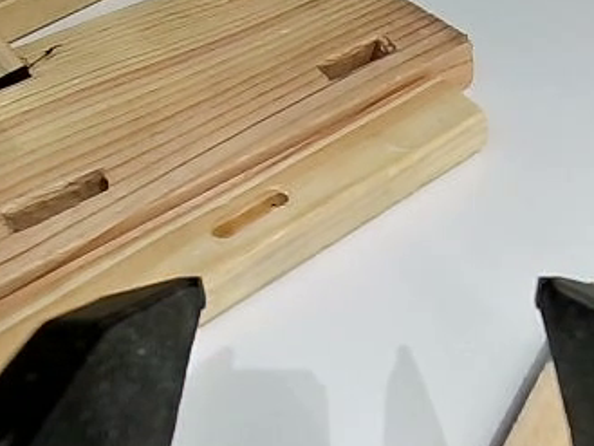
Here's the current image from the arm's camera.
So is point (513, 114) further from the camera than 400 millimetres, would you say? Answer yes or no. No
Is point (398, 288) set back farther from the camera than point (510, 56)? Answer yes or no. No
Estimate the distance from the camera to point (511, 129). No need to be exact. Around 239 millimetres
Figure out whether point (491, 320) or point (407, 94) is nearer the camera. Point (491, 320)
Find the depth of point (96, 194). No need to be exact. Around 214 millimetres
